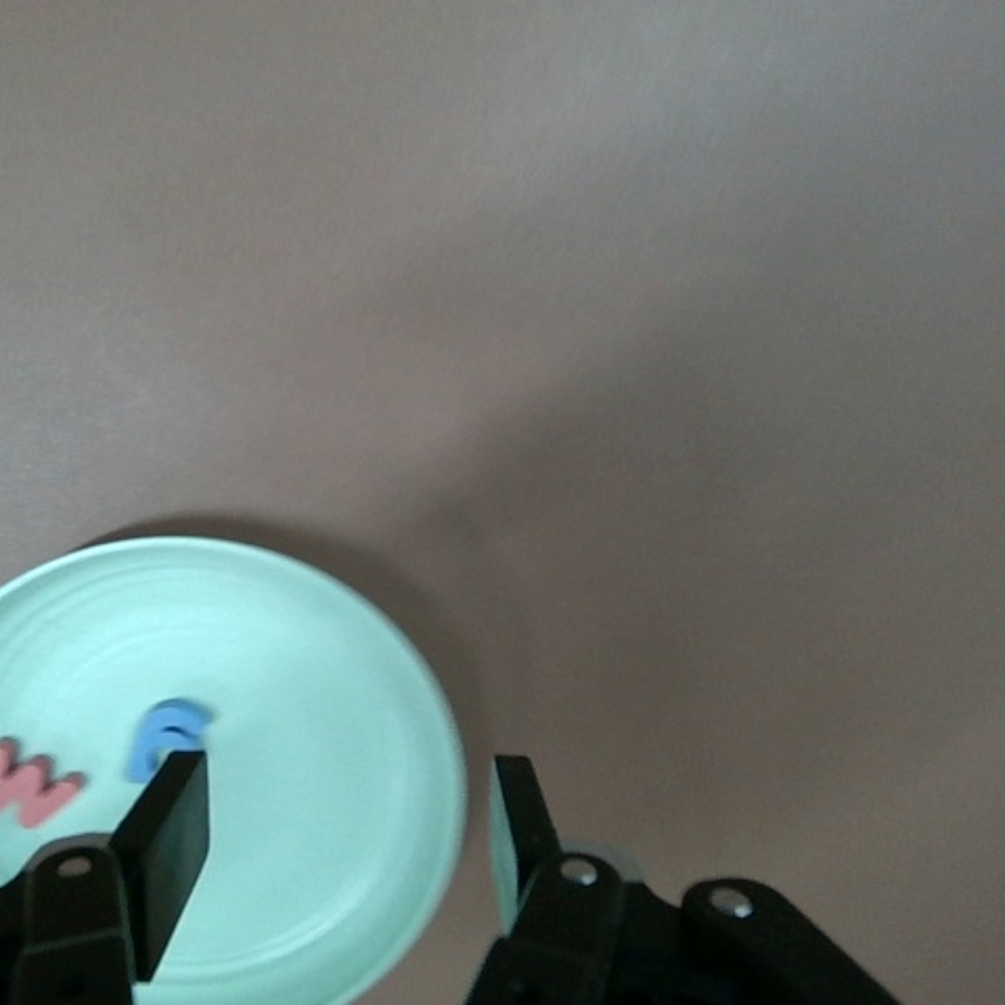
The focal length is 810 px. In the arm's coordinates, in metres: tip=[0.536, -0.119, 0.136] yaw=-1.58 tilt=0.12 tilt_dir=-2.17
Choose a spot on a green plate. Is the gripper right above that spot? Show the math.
Green plate: pixel (289, 671)
Where the gripper would land: (335, 630)
Offset right in the image ≈ -0.018 m
Offset up in the image ≈ -0.017 m
Image right, in the arm's axes = (cos(yaw), sin(yaw)) = (cos(-1.58), sin(-1.58)) = (-0.009, -1.000)
Image up, in the arm's axes = (-sin(yaw), cos(yaw)) = (1.000, -0.009)
Move = offset right × image right + offset up × image up = -0.018 × (-0.009, -1.000) + (-0.017) × (1.000, -0.009) = (-0.017, 0.018) m
Goal = tip + move = (0.536, -0.119) + (-0.017, 0.018) = (0.519, -0.101) m
Distance to move = √((-0.017)² + 0.018²) = 0.025 m
Lined up (within 0.02 m)? 0.025 ≥ 0.02, so no
